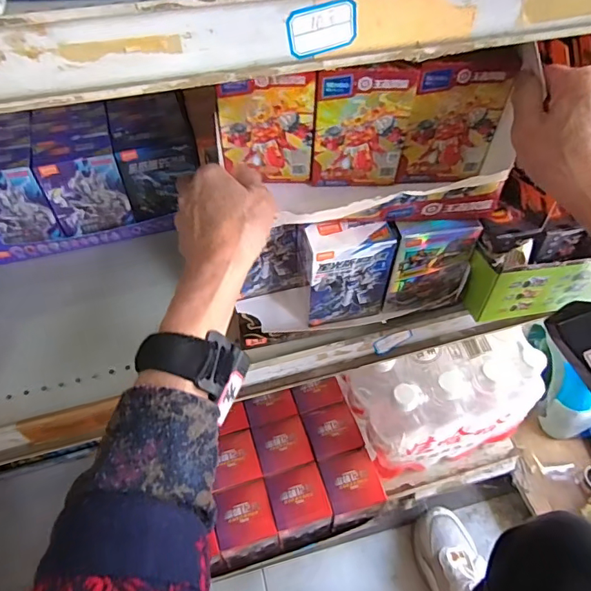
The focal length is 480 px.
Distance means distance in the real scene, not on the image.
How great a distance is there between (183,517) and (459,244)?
30.2cm

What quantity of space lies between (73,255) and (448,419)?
1.658 ft

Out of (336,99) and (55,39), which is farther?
(336,99)

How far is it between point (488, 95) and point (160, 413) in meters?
0.325

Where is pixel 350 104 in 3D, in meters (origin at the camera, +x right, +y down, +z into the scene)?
(0.041, -0.143, 0.357)

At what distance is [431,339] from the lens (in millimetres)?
483

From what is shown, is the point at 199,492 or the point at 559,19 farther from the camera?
the point at 559,19

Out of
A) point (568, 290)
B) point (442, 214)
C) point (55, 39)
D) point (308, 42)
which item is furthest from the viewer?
point (568, 290)

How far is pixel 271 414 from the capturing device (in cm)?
68.8

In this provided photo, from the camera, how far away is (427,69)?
0.344 m

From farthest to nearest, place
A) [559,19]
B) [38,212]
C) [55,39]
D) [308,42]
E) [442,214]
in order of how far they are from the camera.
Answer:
[38,212] → [442,214] → [559,19] → [308,42] → [55,39]

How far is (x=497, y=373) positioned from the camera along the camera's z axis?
63.9 cm

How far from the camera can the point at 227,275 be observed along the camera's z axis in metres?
0.289

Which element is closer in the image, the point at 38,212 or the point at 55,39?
the point at 55,39

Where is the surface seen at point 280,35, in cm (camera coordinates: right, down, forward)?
(-0.8, -14.2, 26.0)

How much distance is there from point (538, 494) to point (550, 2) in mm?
779

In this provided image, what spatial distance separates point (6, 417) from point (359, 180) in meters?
0.365

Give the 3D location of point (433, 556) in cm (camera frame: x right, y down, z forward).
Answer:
(21.9, 41.3, 75.5)

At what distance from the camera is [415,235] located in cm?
39.5

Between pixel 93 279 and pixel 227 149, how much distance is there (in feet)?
0.724

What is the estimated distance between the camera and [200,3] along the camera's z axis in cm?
23.4

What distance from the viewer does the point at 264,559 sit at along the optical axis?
2.034ft

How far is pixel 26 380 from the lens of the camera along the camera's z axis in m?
0.430
